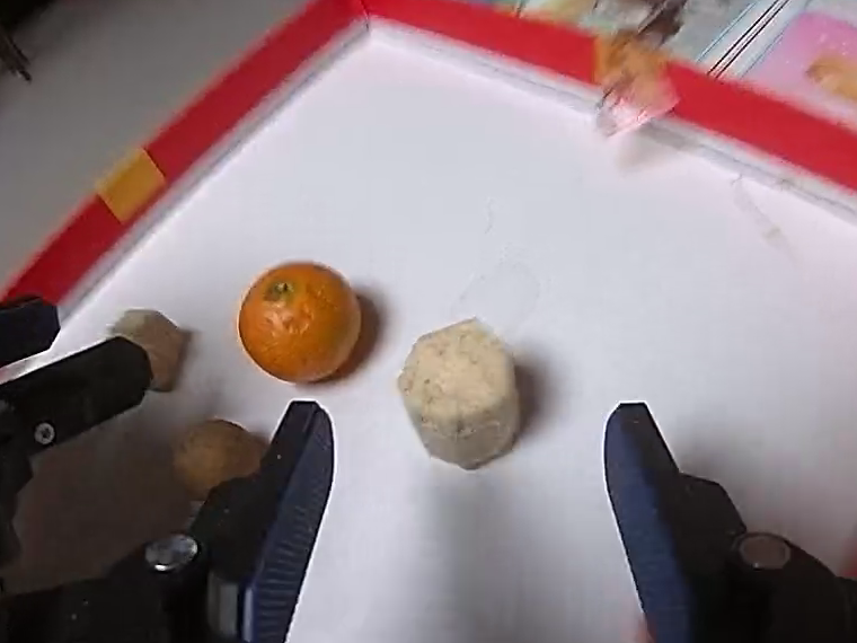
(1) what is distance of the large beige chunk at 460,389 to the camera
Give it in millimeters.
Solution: 144 millimeters
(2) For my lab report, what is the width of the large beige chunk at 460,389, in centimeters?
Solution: 2.4 centimeters
